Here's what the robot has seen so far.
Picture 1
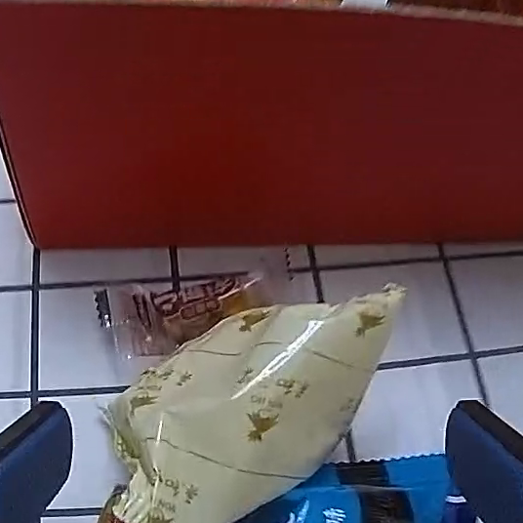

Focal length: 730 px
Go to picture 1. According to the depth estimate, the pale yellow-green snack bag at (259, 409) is 16.0 cm from the camera.
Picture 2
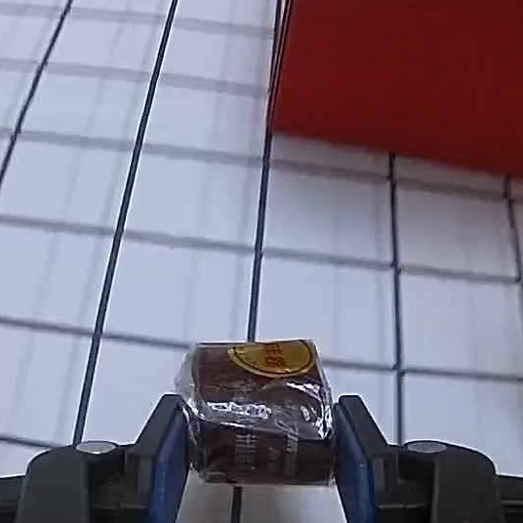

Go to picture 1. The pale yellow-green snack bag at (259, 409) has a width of 4.4 cm.
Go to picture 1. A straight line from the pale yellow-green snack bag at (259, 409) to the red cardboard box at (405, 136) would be 9.2 cm long.
